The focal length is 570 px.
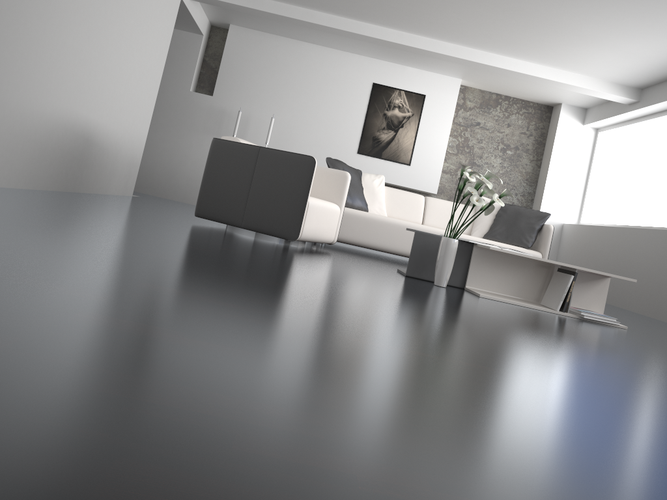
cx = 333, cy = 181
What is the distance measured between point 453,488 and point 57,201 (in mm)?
3322

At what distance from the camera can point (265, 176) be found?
4.12 meters

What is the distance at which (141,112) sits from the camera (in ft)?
19.4

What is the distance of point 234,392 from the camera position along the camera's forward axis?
87cm

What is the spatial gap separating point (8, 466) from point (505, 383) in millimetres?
1091

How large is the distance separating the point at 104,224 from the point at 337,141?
5209mm

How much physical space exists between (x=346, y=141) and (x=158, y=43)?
9.39 feet

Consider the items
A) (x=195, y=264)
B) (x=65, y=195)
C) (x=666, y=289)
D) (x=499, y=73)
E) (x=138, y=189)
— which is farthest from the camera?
(x=138, y=189)

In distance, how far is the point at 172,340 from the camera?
3.50ft

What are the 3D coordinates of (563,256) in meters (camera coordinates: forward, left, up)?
(7.67, -3.07, -1.01)

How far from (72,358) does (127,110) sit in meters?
4.99

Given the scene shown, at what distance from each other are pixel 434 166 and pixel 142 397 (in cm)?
728

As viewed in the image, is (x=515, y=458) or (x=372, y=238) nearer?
(x=515, y=458)

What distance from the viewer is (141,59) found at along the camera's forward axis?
555cm

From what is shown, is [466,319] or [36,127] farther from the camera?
[36,127]

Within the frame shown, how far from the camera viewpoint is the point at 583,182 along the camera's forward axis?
7929mm

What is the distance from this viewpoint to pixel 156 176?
7.65 meters

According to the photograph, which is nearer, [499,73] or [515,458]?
[515,458]

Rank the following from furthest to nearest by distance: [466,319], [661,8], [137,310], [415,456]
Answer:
[661,8], [466,319], [137,310], [415,456]

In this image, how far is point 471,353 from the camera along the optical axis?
1617 mm

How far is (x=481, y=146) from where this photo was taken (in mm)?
8172

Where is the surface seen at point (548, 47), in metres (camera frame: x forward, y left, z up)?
(6.01, -2.26, 1.41)

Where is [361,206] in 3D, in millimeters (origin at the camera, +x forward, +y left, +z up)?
(5582, -269, -248)
